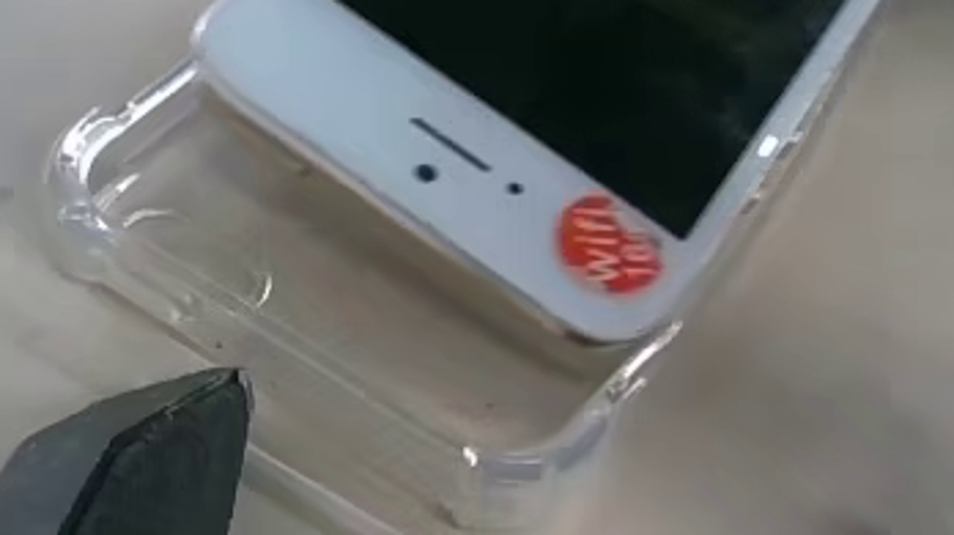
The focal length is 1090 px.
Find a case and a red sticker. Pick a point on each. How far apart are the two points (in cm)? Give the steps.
Case: pixel (363, 374), depth ≈ 11.0 cm
Red sticker: pixel (607, 245), depth ≈ 11.1 cm
Offset in the image plane ≈ 2.8 cm
Depth offset = 11.1 - 11.0 = 0.1 cm
Straight-line distance = √(offset in the image plane² + depth offset²) = √(2.8² + 0.1²) = 2.8 cm
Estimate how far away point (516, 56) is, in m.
0.120
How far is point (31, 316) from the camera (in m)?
0.105
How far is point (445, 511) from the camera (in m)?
0.106
